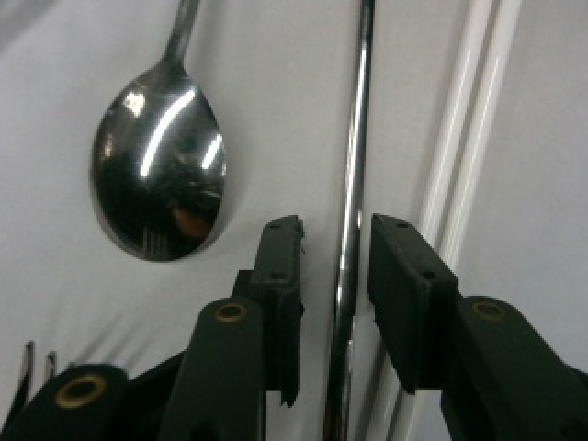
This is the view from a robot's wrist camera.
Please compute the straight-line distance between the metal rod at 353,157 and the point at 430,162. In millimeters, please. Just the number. 24
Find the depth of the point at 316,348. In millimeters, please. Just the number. 108
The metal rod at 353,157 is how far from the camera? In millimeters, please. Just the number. 119
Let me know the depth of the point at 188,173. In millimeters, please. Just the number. 107
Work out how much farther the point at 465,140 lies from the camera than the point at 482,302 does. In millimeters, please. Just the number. 51
